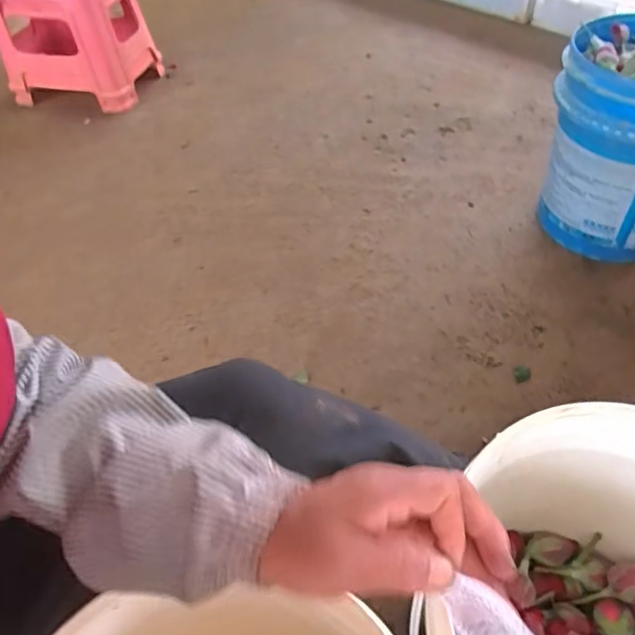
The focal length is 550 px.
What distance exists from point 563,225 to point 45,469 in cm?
98.3

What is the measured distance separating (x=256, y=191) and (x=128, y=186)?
1.016 ft

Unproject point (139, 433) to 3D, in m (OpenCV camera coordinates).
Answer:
(-0.112, 0.072, 0.365)

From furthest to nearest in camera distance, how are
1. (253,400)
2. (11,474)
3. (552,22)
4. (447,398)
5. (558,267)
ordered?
1. (552,22)
2. (558,267)
3. (447,398)
4. (253,400)
5. (11,474)

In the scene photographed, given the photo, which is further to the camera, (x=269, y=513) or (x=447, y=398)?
(x=447, y=398)

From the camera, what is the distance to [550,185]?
40.18 inches

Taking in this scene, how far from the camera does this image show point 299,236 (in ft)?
3.751

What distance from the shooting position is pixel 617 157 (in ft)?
2.888

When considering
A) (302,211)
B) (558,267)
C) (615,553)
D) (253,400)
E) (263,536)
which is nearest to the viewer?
(263,536)

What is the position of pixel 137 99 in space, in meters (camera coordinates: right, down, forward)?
(-0.485, -0.590, 1.440)

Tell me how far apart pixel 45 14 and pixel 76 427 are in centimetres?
133.4

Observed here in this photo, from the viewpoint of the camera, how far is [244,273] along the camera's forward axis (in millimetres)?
1099

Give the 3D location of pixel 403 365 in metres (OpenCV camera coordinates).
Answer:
(0.151, 0.080, 0.965)

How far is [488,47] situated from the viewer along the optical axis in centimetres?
158.7

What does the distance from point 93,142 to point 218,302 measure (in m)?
0.676

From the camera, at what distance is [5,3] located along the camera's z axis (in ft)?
4.018

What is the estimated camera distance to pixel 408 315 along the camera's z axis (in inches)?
39.82

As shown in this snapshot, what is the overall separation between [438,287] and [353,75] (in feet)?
2.727

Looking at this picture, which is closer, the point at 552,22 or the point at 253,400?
the point at 253,400

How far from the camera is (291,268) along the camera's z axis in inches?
43.04

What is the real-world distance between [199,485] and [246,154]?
1.161m

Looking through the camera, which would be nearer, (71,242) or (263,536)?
(263,536)

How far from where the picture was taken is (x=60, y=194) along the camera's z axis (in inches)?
51.54
